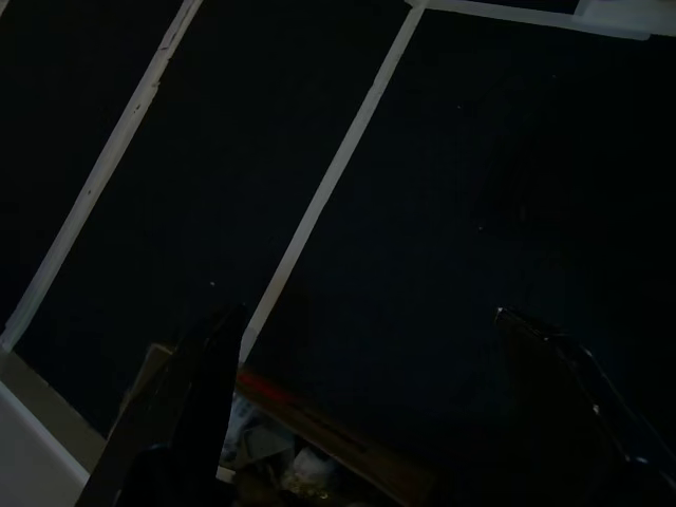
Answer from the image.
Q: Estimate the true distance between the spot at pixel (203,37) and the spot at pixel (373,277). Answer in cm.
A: 73.5
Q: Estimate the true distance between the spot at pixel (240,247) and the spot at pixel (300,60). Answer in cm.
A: 41.5
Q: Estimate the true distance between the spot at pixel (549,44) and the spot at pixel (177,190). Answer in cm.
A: 76.6
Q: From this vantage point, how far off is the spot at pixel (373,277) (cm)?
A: 72.6
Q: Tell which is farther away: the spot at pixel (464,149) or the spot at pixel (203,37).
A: spot at pixel (203,37)
